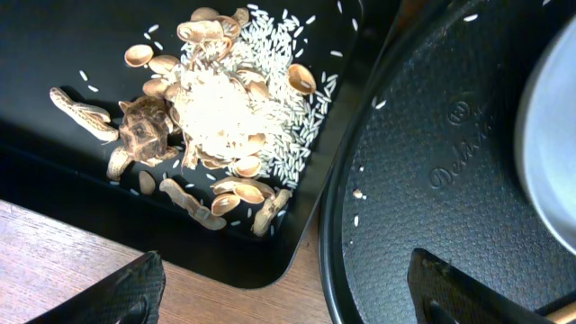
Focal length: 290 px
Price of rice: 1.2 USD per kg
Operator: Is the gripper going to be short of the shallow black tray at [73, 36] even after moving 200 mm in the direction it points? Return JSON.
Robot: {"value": false}
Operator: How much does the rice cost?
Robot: The rice costs 1.2 USD per kg.
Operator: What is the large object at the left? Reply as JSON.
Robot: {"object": "black tray"}
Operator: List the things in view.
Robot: black tray, rice-like grains, nut shells, dark textured board, white dish, gripper fingers, wooden surface
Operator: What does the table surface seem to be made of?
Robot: Wood
